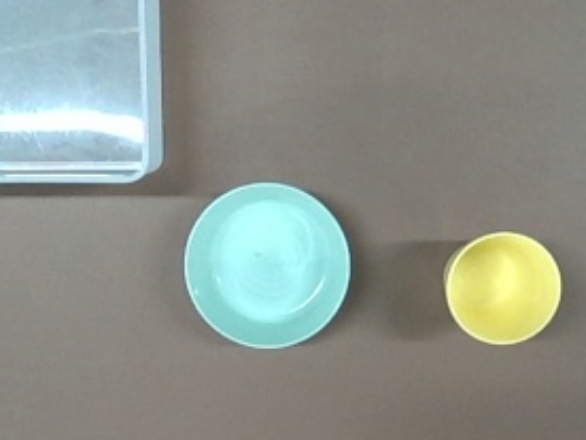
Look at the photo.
Taking depth into account, the spot at pixel (495,117) and the bowl at (270,262) are 20.2 centimetres apart.
Between the spot at pixel (389,324) and the spot at pixel (5,115), the distance is 33.2 centimetres.
The distance from the camera to the bowl at (270,262) is 63.8 centimetres.
The 3D distance between the spot at pixel (41,375) and the spot at pixel (308,154) comes to 27.2 centimetres.
Relative to the camera, the spot at pixel (41,375) sits at a depth of 64.3 centimetres.
The vector from the spot at pixel (283,145) to the spot at pixel (187,322) has a length of 15.4 centimetres.
From the viewpoint of this photo, the spot at pixel (5,115) is 63.9 centimetres away.
